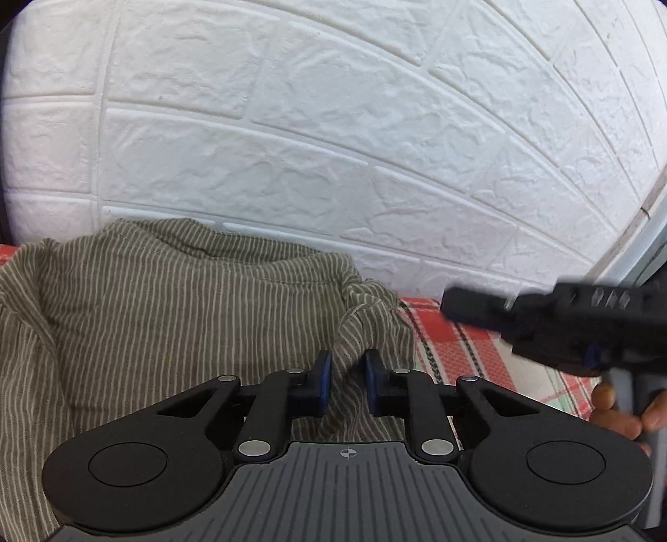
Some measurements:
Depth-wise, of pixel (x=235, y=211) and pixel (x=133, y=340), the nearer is pixel (x=133, y=340).
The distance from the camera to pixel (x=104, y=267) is 14.4 centimeters.
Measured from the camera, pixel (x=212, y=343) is 15.2 centimeters away.
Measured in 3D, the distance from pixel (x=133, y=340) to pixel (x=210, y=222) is 10.9 centimeters.
